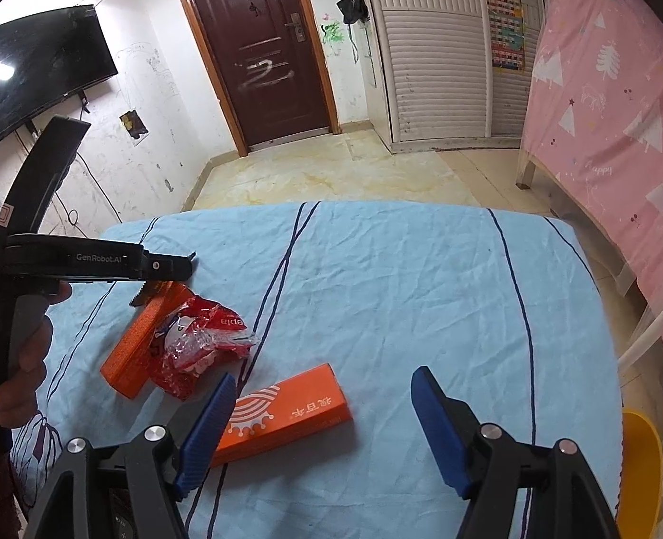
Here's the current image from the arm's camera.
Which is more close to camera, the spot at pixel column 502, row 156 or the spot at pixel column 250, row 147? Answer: The spot at pixel column 502, row 156 is closer to the camera.
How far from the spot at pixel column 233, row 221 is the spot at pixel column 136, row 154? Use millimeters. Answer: Around 1593 mm, point to point.
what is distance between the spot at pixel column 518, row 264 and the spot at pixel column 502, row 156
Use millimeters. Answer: Just about 2081 mm.
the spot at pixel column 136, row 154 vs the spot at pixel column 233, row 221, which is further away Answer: I think the spot at pixel column 136, row 154.
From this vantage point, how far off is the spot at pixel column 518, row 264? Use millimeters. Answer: Around 179 mm.
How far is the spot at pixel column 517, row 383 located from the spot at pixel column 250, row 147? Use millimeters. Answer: It's about 2658 mm.
